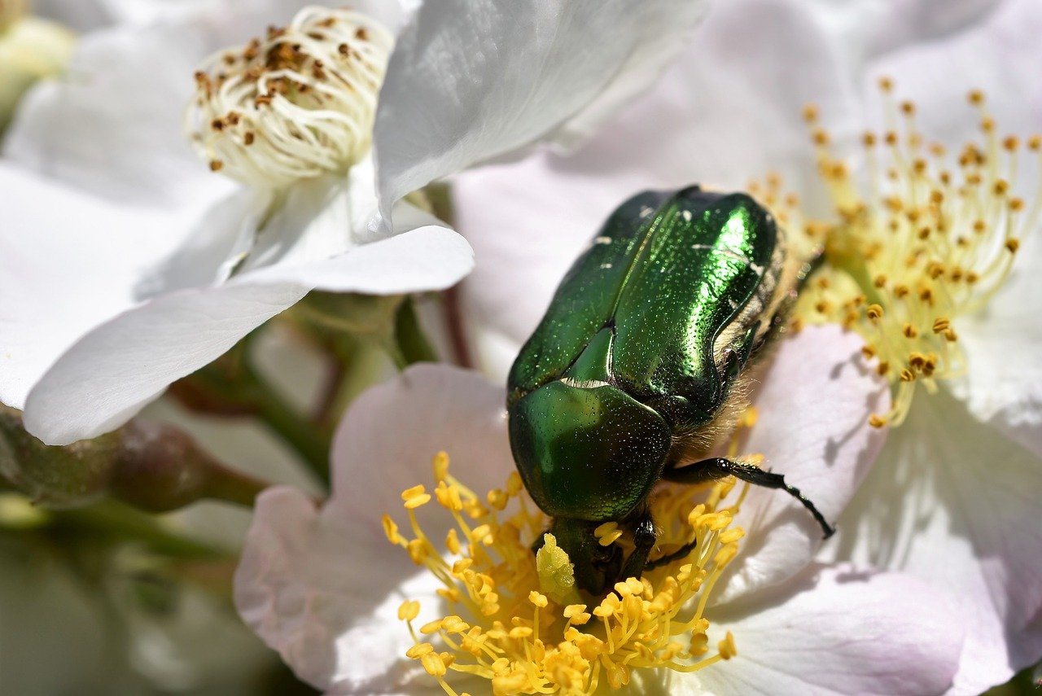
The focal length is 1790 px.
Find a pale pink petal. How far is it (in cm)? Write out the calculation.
Location: (807, 451)
Edges: (761, 588), (844, 332)
Size in pixels = sqrt((844 - 761)^2 + (588 - 332)^2) = 269 px
True size: about 1.1 cm
Distance = focal length * true size / size in pixels = 1790 * 1.1 / 269 = 7.3 cm
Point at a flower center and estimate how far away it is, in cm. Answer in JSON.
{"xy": [291, 99], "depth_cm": 7.9}
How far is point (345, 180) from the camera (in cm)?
7.9
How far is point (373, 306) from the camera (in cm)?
7.6
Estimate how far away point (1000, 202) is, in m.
0.081
